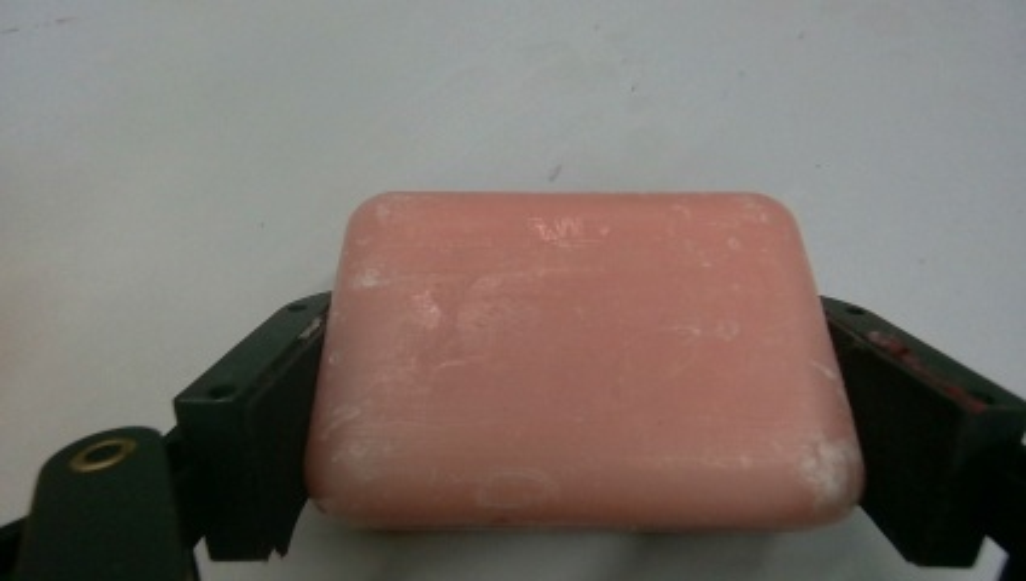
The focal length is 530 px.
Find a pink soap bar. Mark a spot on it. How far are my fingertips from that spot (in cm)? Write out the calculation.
Where the fingertips would meet: at (557, 325), depth ~ 11.4 cm
Pink soap bar: at (581, 378), depth ~ 6.9 cm
Ahead = object depth - fingertip depth = 6.9 - 11.4 = -4.5 cm
Right of the fingertips ~ -0.1 cm
Down from the fingertips ~ 0.4 cm
Distance = sqrt(ahead**2 + right**2 + down**2) = sqrt((-4.5)**2 + (-0.1)**2 + 0.4**2) = 4.5 cm
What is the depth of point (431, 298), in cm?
7.4
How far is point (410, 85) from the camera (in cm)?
14.1
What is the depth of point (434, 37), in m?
0.150
